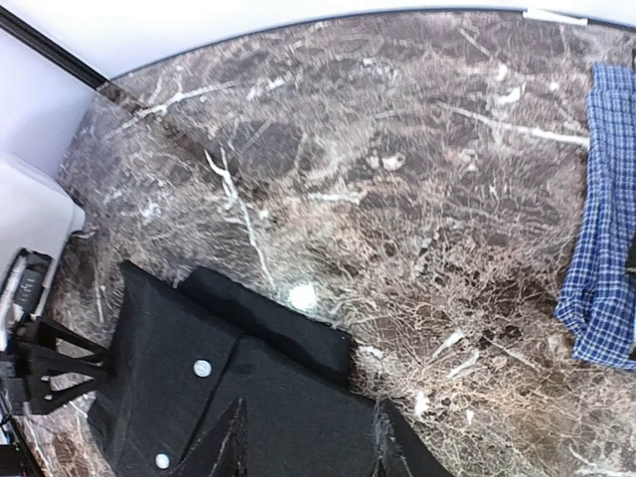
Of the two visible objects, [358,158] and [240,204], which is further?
[240,204]

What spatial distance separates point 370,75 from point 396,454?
0.915ft

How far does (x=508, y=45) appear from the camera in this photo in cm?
21.7

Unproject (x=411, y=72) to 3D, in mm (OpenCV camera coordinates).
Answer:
(85, -138, 250)

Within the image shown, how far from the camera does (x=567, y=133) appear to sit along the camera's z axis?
18.1 cm

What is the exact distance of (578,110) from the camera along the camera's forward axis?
180mm

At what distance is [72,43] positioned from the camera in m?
0.491

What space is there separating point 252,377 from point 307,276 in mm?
80

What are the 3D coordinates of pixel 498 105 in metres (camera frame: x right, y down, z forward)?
(0.139, -0.098, 0.210)

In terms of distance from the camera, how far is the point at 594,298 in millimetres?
138

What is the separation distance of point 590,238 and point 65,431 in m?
0.593

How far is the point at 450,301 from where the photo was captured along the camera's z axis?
0.632 ft

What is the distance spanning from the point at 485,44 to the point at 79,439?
0.612 metres

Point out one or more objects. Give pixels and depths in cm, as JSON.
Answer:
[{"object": "checked shirt", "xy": [604, 248], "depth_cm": 13.8}]

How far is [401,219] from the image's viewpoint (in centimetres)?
22.2

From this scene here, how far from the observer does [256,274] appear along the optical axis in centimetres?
26.0

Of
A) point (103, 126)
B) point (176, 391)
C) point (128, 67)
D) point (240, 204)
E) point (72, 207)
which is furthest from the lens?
point (128, 67)

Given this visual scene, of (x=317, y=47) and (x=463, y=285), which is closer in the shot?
(x=463, y=285)
